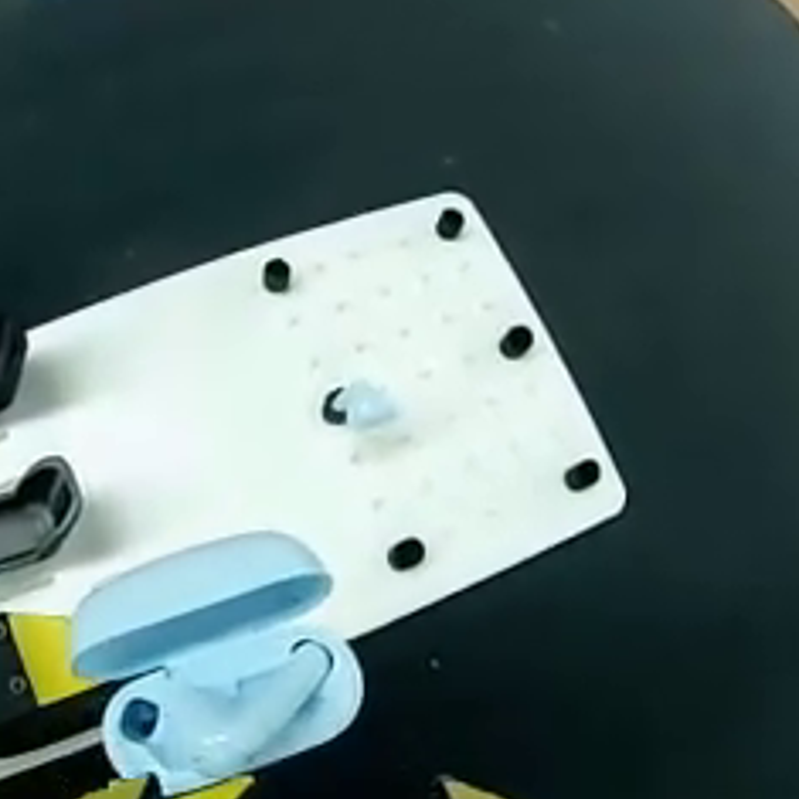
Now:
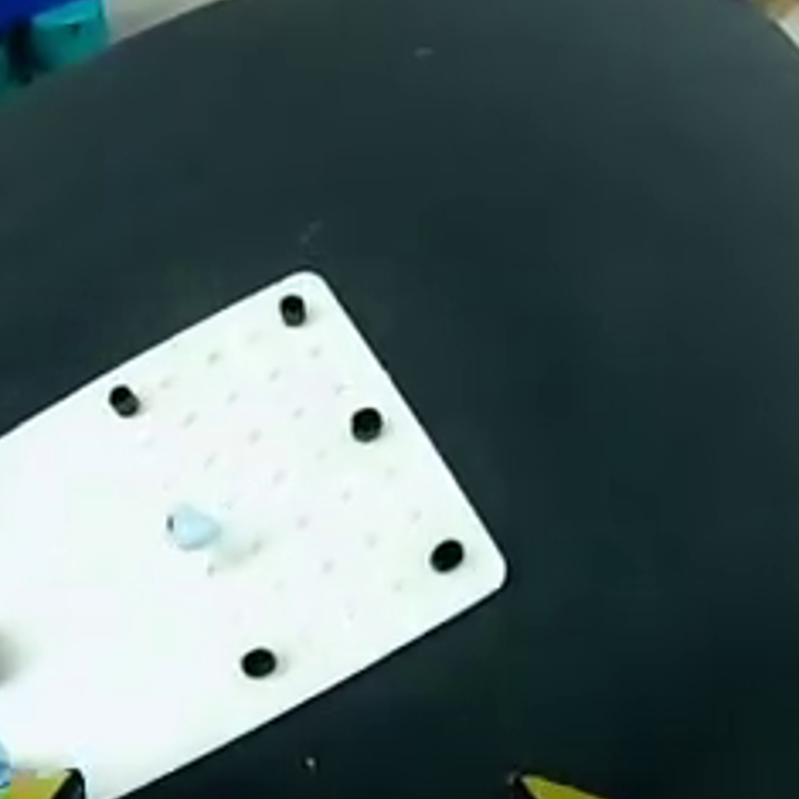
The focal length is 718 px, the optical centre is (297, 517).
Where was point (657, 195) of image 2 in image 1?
[747, 197]
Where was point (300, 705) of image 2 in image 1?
[445, 599]
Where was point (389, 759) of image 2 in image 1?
[512, 666]
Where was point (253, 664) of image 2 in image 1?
[402, 554]
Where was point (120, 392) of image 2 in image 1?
[276, 265]
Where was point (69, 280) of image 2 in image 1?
[207, 152]
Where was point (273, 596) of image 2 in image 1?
[419, 490]
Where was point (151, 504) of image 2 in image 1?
[299, 382]
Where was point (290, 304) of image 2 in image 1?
[449, 216]
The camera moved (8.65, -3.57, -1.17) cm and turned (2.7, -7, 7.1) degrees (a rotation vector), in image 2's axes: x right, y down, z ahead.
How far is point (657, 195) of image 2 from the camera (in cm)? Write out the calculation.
In image 1: (747, 197)
Lens distortion: too large to triangulate
Depth by eye ~ 31.6 cm
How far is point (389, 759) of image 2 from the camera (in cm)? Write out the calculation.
In image 1: (512, 666)
Lens distortion: too large to triangulate
Depth by eye ~ 26.1 cm
